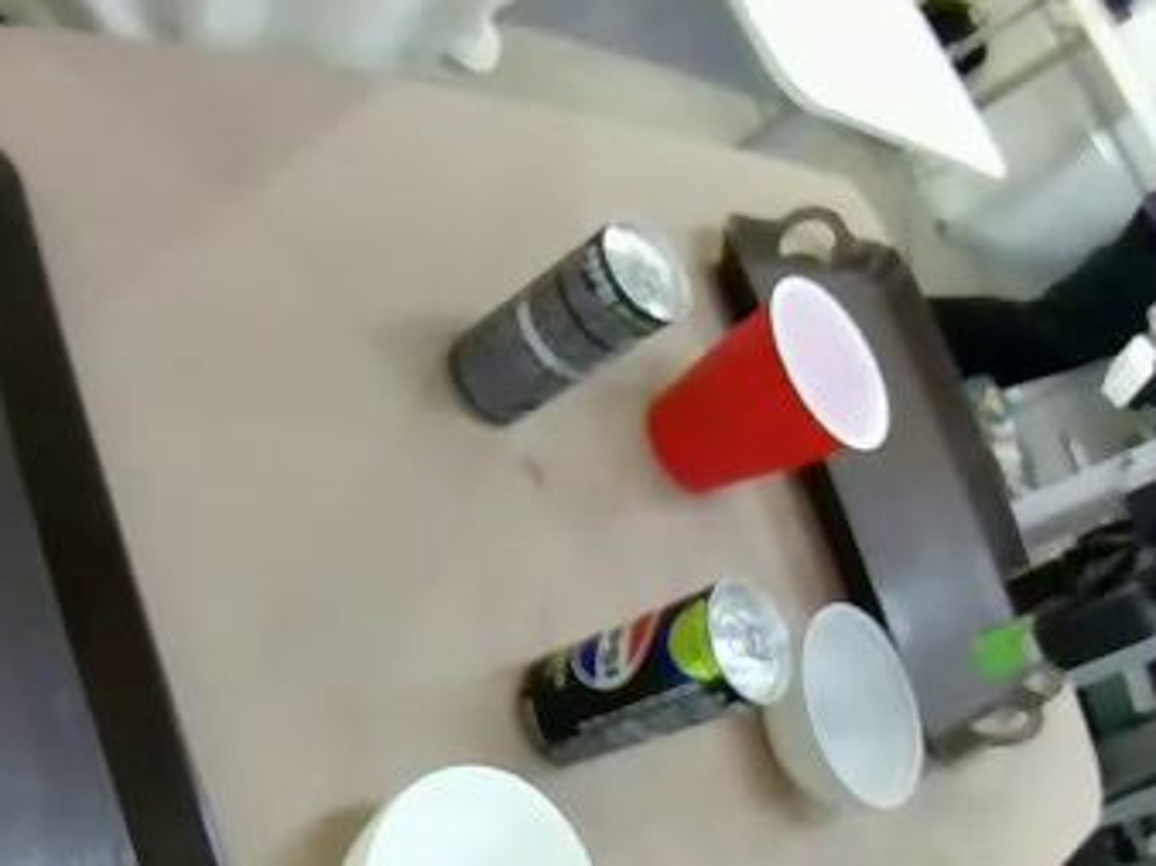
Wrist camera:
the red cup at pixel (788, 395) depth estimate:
59.0 centimetres.
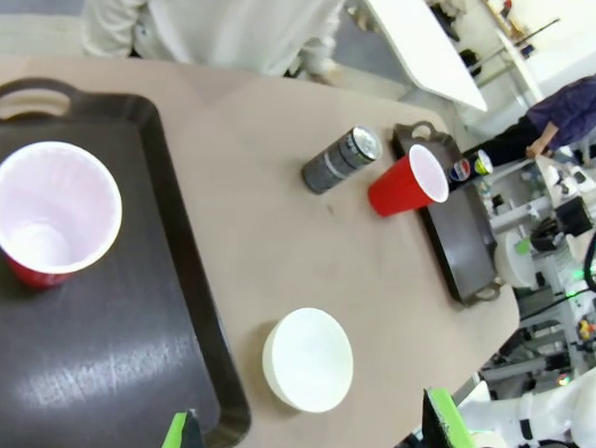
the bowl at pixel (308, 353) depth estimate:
43.7 centimetres.
